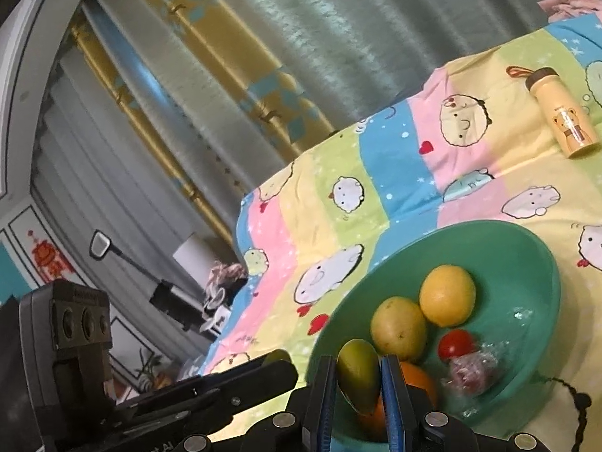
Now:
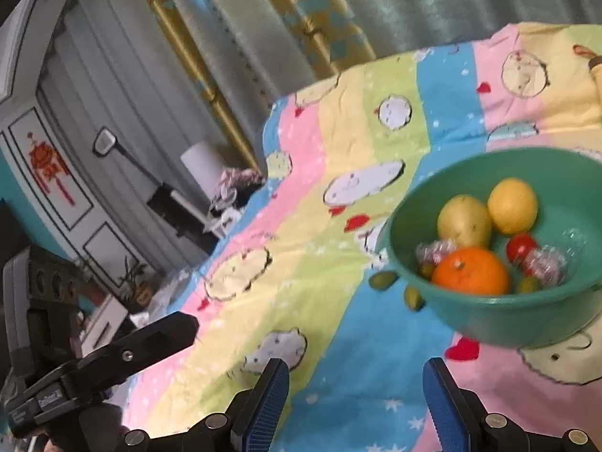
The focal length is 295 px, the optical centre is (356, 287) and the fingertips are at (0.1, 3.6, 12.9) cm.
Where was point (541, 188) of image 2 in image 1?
[476, 266]
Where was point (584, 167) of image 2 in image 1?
[512, 236]
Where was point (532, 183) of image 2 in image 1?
[463, 265]
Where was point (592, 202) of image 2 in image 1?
[527, 271]
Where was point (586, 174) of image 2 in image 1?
[516, 244]
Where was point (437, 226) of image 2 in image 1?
[371, 334]
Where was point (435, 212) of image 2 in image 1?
[369, 319]
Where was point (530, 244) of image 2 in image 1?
[462, 341]
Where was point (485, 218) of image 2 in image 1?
[414, 319]
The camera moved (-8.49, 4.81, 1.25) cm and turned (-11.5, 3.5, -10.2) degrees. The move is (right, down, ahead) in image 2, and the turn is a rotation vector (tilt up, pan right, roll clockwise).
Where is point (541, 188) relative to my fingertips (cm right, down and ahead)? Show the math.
Match in image 1: (476, 266)
Lens distortion: too large to triangulate
Depth by eye ≈ 24.1 cm
Right of the camera ≈ 18.5 cm
Down from the camera ≈ -9.8 cm
Offset = (right, down, depth) − fingertips = (18.5, -9.8, 24.1) − (0.1, 3.6, 12.9) = (18.4, -13.4, 11.2) cm
Between the fingers? no
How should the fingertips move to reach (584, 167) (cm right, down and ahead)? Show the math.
Match in image 1: (512, 236)
Lens distortion: too large to triangulate
Depth by eye ≈ 18.5 cm
Right of the camera ≈ 19.9 cm
Down from the camera ≈ -10.5 cm
Offset = (right, down, depth) − fingertips = (19.9, -10.5, 18.5) − (0.1, 3.6, 12.9) = (19.8, -14.1, 5.6) cm
Between the fingers? no
